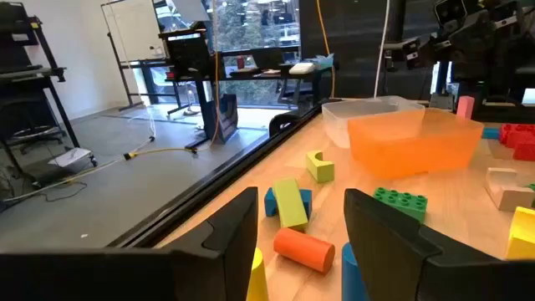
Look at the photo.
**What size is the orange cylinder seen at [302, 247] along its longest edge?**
approx. 2.5 inches

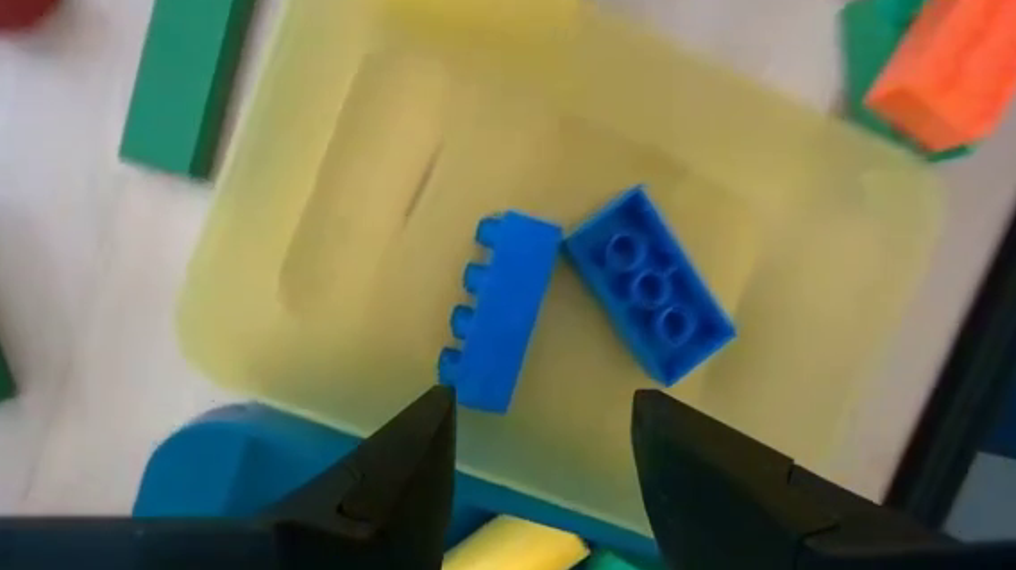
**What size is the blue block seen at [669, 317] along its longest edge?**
approx. 2.5 inches

